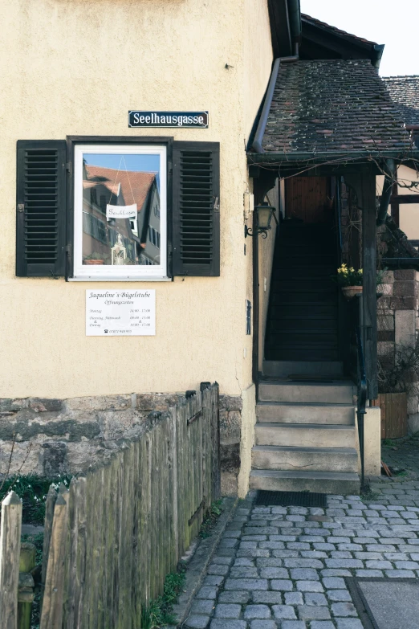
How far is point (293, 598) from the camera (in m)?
4.621
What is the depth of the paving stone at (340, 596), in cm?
467.6
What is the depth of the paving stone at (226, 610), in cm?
441.4
